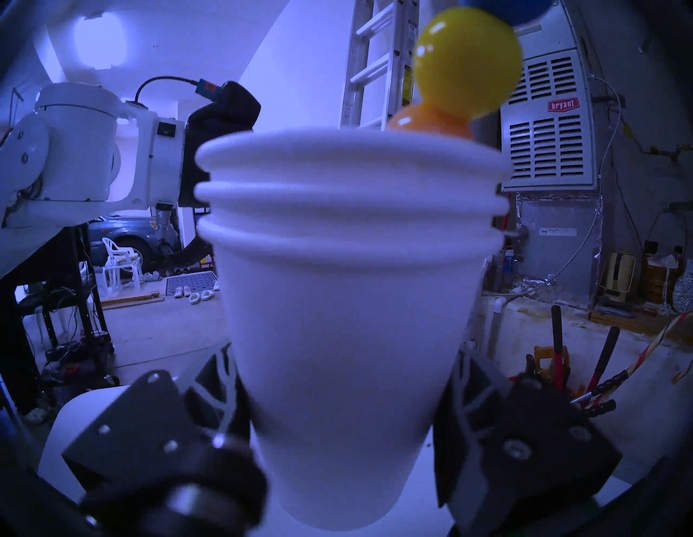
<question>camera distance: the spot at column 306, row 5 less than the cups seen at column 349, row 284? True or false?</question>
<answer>false</answer>
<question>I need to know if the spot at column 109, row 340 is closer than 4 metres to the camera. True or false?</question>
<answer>true</answer>
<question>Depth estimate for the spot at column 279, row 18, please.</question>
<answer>Close to 2.42 metres.</answer>
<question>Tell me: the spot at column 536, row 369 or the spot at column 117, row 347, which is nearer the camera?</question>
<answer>The spot at column 536, row 369 is closer.</answer>
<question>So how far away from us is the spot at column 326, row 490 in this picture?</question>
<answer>I'd estimate 0.07 metres.</answer>
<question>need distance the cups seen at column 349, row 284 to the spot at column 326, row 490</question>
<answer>approx 0.07 metres</answer>
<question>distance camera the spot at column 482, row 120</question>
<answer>1.35 metres from the camera.</answer>
